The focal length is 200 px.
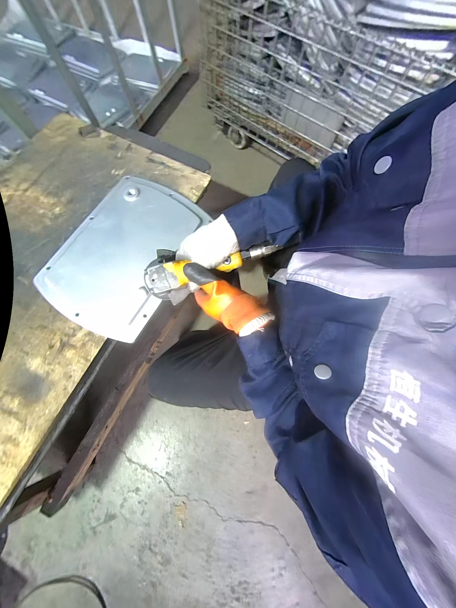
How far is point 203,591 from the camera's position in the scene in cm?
64.3

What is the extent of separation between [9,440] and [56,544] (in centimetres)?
62.5

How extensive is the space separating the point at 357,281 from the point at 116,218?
516mm

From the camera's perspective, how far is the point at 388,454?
118mm

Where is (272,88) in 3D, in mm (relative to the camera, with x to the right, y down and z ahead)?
(176, -856, 797)

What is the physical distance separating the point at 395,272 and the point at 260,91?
1.116 metres

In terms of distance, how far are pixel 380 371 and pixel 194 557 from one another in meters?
0.977

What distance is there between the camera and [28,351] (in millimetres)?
411

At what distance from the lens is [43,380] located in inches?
15.67

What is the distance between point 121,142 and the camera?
0.556 m

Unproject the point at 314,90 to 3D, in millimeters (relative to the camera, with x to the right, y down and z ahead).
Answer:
(301, -742, 698)

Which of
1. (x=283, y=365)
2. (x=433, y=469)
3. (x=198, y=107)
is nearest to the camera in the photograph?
(x=433, y=469)

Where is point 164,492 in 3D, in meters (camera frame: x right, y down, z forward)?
(-0.228, 0.677, 0.722)

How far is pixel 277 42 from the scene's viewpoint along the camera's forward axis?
0.687 metres

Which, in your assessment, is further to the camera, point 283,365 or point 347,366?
point 283,365

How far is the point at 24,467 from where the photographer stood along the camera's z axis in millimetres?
365

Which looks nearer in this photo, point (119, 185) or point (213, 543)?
point (119, 185)

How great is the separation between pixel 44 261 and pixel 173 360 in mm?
384

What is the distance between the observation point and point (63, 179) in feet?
1.709

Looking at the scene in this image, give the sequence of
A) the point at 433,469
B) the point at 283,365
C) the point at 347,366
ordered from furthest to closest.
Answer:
the point at 283,365 → the point at 347,366 → the point at 433,469

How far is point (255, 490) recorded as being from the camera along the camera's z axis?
2.411ft

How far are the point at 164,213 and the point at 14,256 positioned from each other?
363 mm
